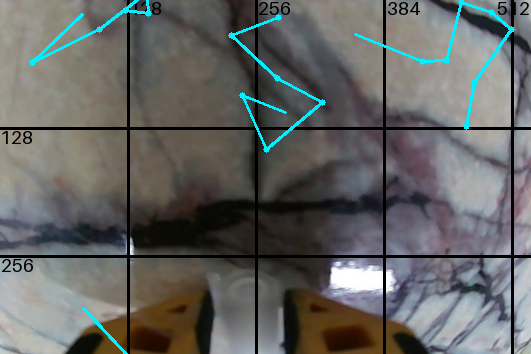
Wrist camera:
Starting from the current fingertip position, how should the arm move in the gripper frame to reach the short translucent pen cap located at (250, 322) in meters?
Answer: right 0.005, then down 0.002, then back 0.010
